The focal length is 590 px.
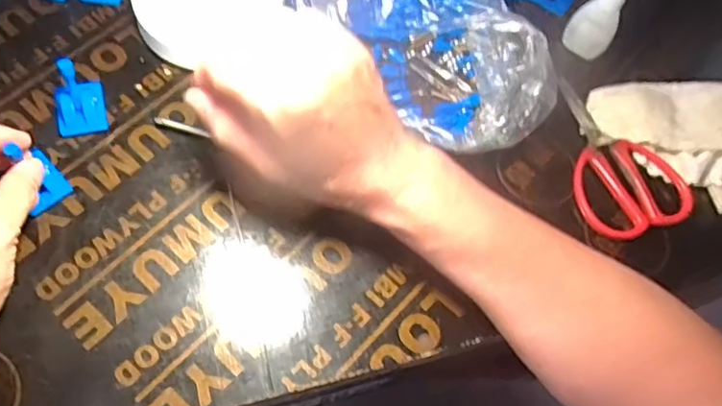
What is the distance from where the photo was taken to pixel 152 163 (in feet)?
1.438

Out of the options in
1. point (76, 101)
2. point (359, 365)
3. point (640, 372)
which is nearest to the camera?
point (640, 372)

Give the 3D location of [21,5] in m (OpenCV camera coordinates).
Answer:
(-0.284, -0.165, 0.488)

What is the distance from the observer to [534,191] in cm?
47.3

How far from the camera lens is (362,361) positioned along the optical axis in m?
0.392

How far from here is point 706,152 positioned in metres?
0.485

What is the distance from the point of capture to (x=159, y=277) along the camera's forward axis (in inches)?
15.65

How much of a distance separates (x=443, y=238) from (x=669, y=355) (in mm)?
145

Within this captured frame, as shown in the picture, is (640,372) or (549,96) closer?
(640,372)

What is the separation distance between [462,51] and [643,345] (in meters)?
0.277

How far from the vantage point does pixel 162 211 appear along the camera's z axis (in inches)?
16.52

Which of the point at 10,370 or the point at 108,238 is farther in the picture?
the point at 108,238

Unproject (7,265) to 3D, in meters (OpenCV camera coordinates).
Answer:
(-0.214, 0.038, 0.339)

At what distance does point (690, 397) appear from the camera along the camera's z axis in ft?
1.137

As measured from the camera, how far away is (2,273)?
1.092 ft

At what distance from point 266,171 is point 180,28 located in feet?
0.569

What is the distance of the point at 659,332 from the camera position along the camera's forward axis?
361mm

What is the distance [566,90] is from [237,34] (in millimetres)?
270

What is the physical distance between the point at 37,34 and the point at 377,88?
0.984ft

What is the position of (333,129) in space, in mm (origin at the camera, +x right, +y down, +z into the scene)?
(-17, -42, 351)

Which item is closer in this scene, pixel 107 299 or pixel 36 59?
pixel 107 299

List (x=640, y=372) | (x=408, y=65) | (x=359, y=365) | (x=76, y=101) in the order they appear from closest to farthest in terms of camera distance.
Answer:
(x=640, y=372) < (x=359, y=365) < (x=76, y=101) < (x=408, y=65)

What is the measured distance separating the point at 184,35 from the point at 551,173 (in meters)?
0.308
